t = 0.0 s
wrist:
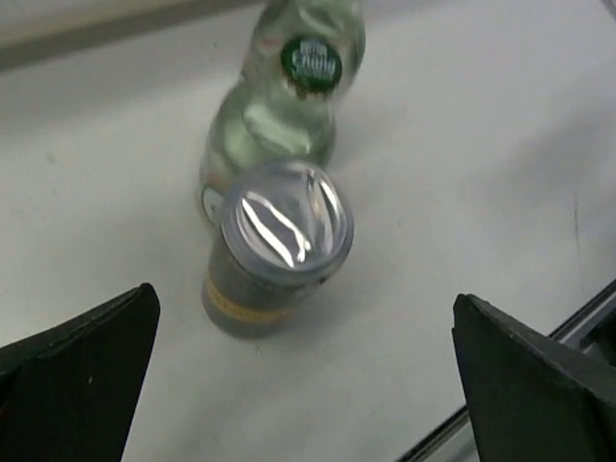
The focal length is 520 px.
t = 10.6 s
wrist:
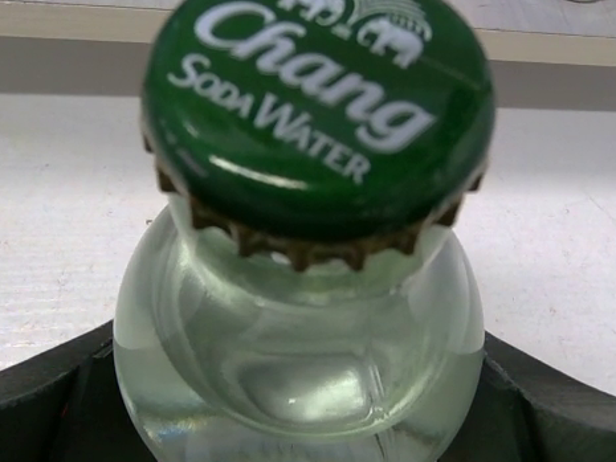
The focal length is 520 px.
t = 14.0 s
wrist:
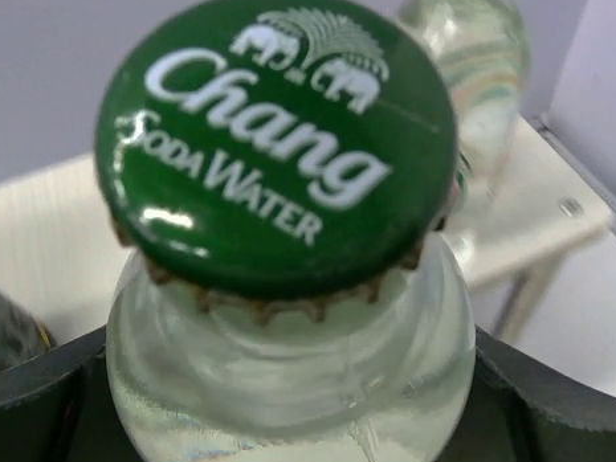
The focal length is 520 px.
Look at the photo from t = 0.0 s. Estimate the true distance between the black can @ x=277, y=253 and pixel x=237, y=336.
Just about 15 centimeters.
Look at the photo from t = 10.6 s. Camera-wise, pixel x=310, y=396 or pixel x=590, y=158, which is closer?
Should be pixel x=310, y=396.
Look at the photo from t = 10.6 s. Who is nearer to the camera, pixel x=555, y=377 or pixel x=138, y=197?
Pixel x=555, y=377 is nearer the lens.
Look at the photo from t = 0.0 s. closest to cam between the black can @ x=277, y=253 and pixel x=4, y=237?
That would be the black can @ x=277, y=253.
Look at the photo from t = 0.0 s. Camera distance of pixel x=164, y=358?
About 32 centimeters.
